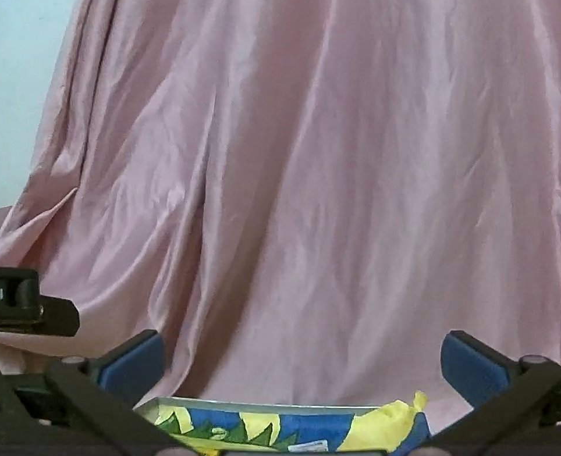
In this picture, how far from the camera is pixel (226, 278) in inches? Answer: 23.8
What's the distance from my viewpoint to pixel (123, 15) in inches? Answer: 24.5
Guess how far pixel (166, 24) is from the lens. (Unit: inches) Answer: 26.3
